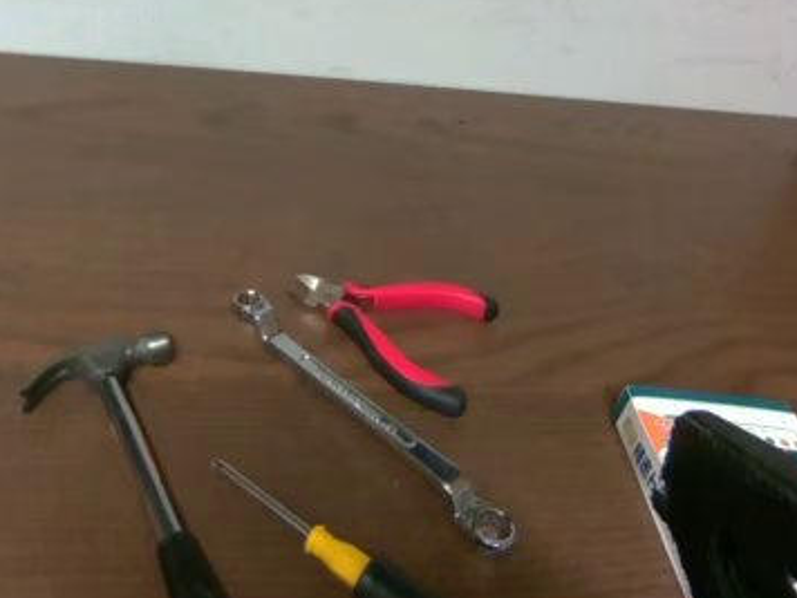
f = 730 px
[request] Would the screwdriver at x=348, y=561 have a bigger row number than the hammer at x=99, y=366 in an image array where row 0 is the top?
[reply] yes
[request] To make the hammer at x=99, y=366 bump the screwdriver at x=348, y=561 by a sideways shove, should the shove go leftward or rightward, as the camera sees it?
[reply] rightward
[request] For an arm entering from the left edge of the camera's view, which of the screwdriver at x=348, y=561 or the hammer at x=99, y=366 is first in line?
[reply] the hammer
